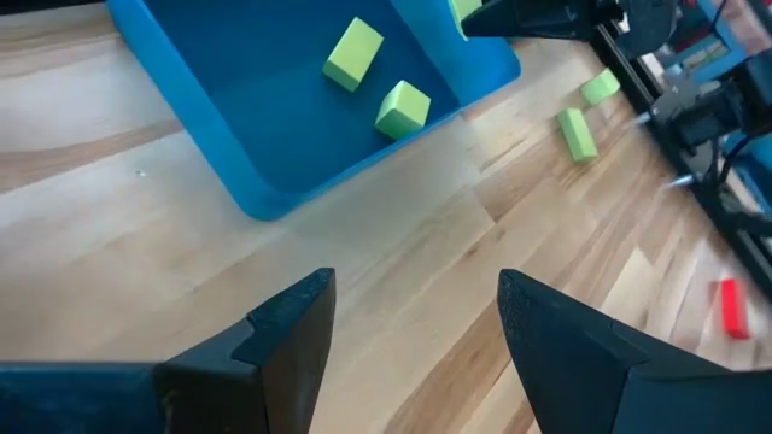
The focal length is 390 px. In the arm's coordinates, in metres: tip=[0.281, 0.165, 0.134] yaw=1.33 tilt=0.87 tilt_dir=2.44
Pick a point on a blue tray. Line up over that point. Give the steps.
Blue tray: at (232, 54)
Where the gripper would land: (286, 342)
Offset right in the image ≈ -0.061 m
Offset up in the image ≈ 0.190 m
Image right, in the arm's axes = (cos(yaw), sin(yaw)) = (cos(1.33), sin(1.33)) = (0.238, 0.971)
Image up, in the arm's axes = (-sin(yaw), cos(yaw)) = (-0.971, 0.238)
Move = offset right · image right + offset up · image up = -0.061 · (0.238, 0.971) + 0.190 · (-0.971, 0.238) = (-0.199, -0.014) m
New position = tip + move = (0.281, 0.165) + (-0.199, -0.014) = (0.082, 0.151) m
Length of the move = √((-0.199)² + (-0.014)²) = 0.199 m
Already lined up (within 0.02 m)? 0.199 ≥ 0.02, so no
